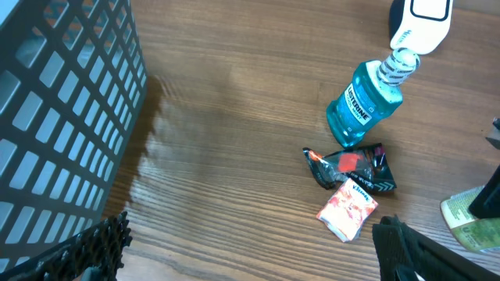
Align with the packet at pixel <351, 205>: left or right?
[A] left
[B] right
[B] right
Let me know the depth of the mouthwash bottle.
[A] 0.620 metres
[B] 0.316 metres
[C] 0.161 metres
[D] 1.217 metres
[B] 0.316 metres
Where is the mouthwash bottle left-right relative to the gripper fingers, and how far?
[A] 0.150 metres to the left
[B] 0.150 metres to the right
[B] 0.150 metres to the right
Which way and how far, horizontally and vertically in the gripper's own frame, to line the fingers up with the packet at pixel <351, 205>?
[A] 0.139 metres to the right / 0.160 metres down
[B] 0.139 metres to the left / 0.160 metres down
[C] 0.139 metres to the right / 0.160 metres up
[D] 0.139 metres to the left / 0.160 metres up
[A] 0.139 metres to the right / 0.160 metres down
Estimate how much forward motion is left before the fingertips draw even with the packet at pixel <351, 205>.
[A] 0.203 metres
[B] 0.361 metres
[A] 0.203 metres
